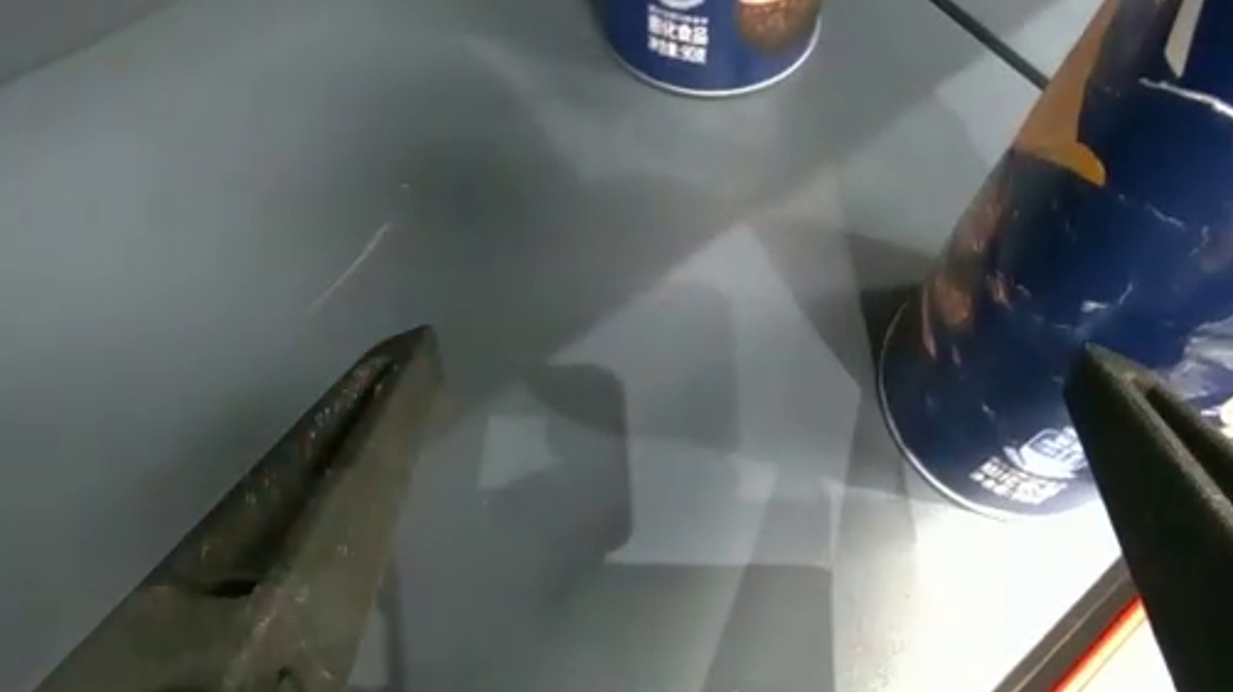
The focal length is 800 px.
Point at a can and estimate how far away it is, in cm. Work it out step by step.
Pixel: (707, 18)
Endpoints: (601, 25), (818, 25)
Size in pixels = 818 - 601 = 217 px
Physical size ≈ 6.1 cm
Distance = focal length * physical size / size in pixels = 800 * 6.1 / 217 = 22.5 cm
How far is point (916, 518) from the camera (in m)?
0.190
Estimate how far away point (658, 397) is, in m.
0.198
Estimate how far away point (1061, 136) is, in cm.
11.1
